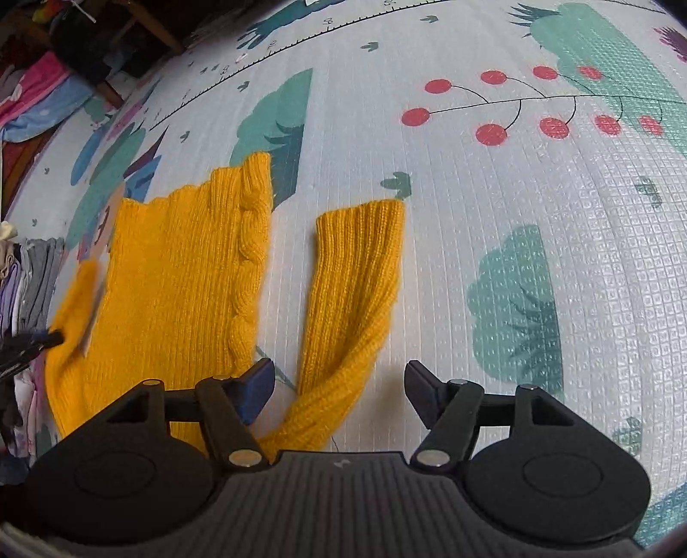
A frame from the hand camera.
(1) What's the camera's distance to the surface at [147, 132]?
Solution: Approximately 49.4 centimetres.
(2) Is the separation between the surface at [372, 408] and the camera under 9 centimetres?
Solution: No.
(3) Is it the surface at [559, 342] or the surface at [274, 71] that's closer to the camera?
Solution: The surface at [559, 342].
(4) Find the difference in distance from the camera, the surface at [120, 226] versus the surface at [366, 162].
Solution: Approximately 9.2 centimetres.
